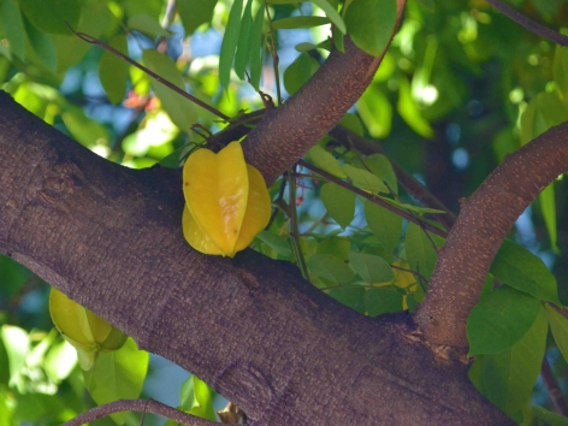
Operator: Give me the depth of the green leaf seen at (231, 35). (Unit: metres) Tell me briefly.
Robot: 0.754 m or so.
Operator: depth from camera for the shaded leaf seen at (501, 320)
(Unit: metres) Tell me briefly.
Robot: Roughly 0.772 m from the viewpoint.
Operator: What's the z-distance of the yellow star fruit seen at (223, 201) from the camera? (Unit: metres) Tell me briefly.
Robot: 0.814 m or so.
